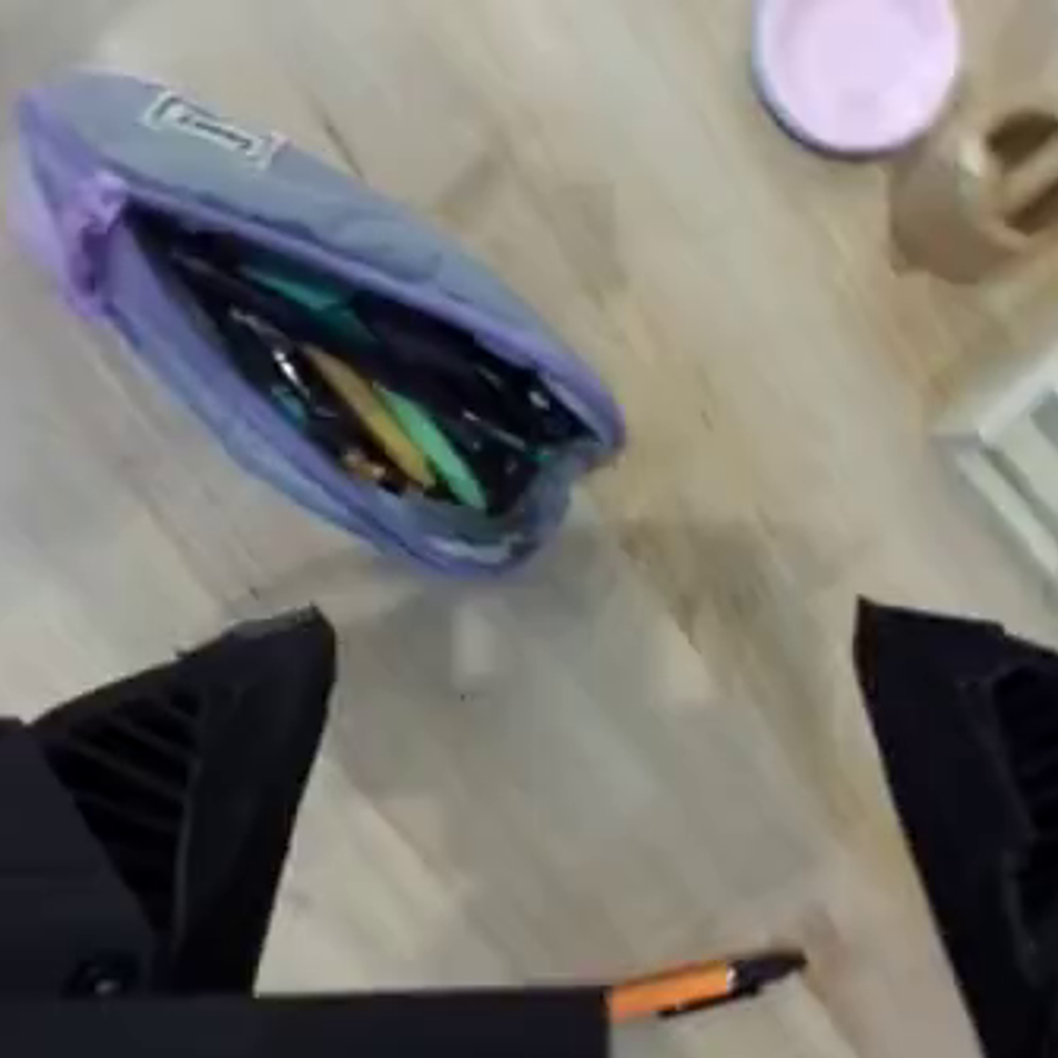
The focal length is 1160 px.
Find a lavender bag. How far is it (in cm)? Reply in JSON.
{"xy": [127, 146], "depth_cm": 33.8}
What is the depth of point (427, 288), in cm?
34.0
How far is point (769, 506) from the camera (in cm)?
46.6
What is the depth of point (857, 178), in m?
0.463
